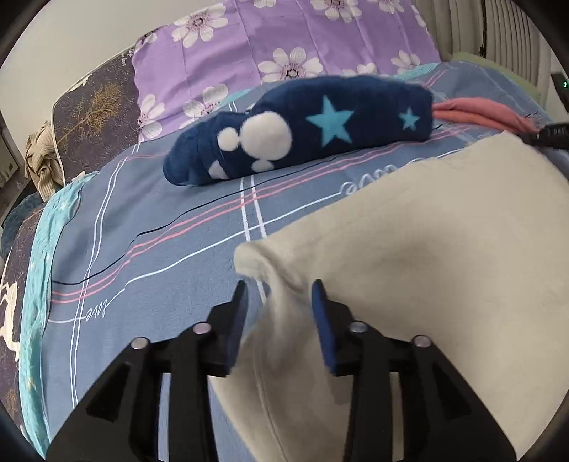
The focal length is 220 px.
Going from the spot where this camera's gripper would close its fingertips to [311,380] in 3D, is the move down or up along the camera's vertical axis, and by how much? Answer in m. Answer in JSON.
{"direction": "down", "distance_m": 0.042}

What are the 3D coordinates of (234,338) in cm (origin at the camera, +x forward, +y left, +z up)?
(7.8, 1.9, -4.3)

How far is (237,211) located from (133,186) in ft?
0.999

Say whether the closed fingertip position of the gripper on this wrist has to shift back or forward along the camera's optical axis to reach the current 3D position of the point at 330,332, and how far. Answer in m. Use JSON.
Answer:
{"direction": "back", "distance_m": 0.054}

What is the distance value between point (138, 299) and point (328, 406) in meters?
0.183

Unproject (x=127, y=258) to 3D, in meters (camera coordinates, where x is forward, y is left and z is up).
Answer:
(0.214, 0.186, -0.033)

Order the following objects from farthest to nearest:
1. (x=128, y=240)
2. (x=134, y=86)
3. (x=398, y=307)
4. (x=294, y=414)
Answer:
(x=134, y=86), (x=128, y=240), (x=398, y=307), (x=294, y=414)

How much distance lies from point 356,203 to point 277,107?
0.491 ft

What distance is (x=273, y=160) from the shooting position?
0.259 meters

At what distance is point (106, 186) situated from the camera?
35.5cm

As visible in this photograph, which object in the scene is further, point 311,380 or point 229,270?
point 229,270

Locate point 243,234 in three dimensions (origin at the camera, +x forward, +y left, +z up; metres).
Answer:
(0.183, 0.032, -0.002)

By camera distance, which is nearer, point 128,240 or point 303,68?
point 128,240

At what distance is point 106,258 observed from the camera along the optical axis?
0.259m

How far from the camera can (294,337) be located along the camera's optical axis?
0.359 feet

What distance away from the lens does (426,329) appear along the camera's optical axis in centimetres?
9.4

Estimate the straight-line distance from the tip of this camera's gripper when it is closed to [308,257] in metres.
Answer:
0.026

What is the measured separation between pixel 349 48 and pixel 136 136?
90.7cm

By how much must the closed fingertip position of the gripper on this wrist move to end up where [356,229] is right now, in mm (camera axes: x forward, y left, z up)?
(12, -51, 36)

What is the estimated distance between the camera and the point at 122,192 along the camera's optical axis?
13.63 inches

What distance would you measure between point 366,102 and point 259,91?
41.1cm

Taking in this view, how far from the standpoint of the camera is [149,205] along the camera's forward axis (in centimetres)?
29.7

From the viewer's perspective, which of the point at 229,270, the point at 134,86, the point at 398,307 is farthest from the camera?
the point at 134,86

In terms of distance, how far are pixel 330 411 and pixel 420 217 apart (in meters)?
0.138

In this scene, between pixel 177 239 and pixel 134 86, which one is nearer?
pixel 177 239

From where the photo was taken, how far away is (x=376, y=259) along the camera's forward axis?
12.9 cm

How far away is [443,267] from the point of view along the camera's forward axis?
0.112 metres
